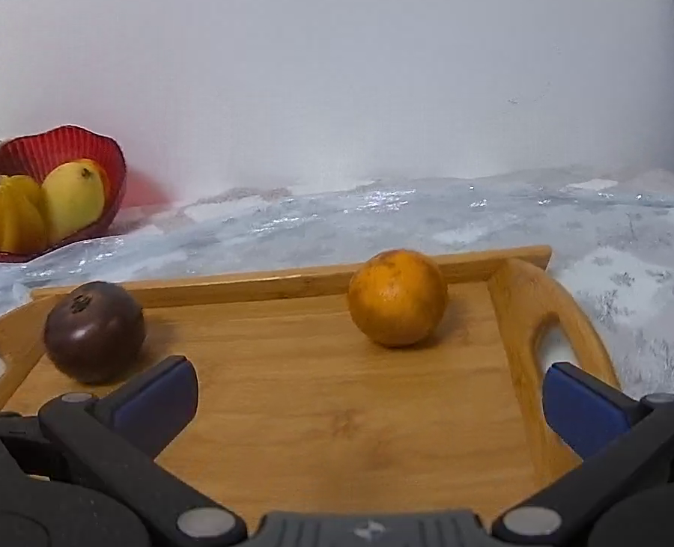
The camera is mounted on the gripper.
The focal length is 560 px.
<question>How far is pixel 544,322 to pixel 271,116 in millimeters? Answer in a sentence.</question>
<answer>I get 492mm.</answer>
<question>Pixel 600,125 is it farther from camera than pixel 544,322?</question>
<answer>Yes.</answer>
<question>I'm trying to tell which is farther from the camera, pixel 345,457 or pixel 85,420. Tell me briefly.</question>
<answer>Pixel 345,457.</answer>
<question>How far into the scene is pixel 271,116, counting from the camera in millimeters? Tell me briefly.</question>
<answer>About 668mm.</answer>
